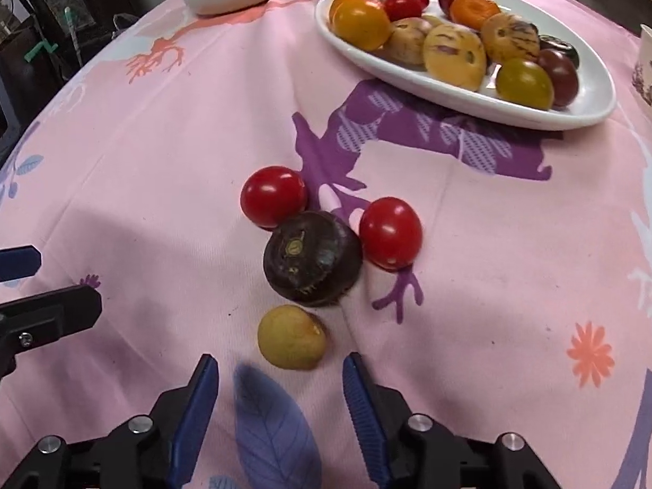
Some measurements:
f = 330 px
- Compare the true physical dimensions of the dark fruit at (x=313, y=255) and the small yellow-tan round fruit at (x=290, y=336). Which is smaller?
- The small yellow-tan round fruit
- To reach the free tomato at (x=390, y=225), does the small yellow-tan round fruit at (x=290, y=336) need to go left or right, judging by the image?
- Right
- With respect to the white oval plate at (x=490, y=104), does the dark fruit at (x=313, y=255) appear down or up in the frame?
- Down
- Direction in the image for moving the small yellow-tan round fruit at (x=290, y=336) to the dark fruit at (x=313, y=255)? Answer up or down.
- Up
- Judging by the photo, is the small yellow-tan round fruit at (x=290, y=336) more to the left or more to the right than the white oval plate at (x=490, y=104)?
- Left
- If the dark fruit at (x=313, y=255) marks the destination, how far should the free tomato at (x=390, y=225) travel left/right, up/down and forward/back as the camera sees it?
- 3.1 centimeters to the left, 1.2 centimeters down, 0.3 centimeters forward
